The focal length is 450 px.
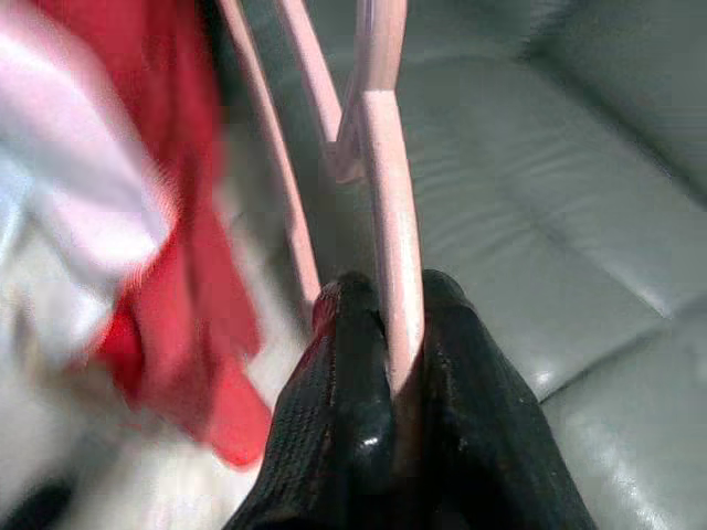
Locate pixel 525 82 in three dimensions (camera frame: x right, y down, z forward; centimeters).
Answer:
(30.7, -32.4, 79.8)

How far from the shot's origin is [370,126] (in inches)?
2.95

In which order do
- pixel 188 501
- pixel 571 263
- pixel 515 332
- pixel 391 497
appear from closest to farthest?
pixel 391 497
pixel 515 332
pixel 571 263
pixel 188 501

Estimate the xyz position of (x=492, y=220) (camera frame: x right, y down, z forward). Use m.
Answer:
(0.168, -0.051, 0.546)

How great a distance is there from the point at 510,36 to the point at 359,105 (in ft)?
3.074

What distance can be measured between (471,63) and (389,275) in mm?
839

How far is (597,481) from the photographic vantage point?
0.405 meters

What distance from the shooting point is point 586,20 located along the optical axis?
787mm

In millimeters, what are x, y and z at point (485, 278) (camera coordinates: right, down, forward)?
(144, 19, 493)

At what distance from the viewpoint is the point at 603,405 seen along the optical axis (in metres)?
0.434

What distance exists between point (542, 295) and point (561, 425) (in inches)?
5.49

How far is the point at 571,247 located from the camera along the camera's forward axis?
0.564m

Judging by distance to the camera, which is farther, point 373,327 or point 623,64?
point 623,64

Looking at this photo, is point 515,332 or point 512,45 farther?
point 512,45

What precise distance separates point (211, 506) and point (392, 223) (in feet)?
2.495

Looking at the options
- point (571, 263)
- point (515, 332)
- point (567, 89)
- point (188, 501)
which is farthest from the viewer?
point (567, 89)

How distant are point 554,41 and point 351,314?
92.8cm

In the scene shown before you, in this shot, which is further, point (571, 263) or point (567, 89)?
point (567, 89)

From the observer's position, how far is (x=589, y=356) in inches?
18.32

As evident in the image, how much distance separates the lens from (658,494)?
395mm

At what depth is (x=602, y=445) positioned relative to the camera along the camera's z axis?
1.359 ft

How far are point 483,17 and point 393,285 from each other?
0.975 m

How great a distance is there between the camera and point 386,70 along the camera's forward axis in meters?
0.075
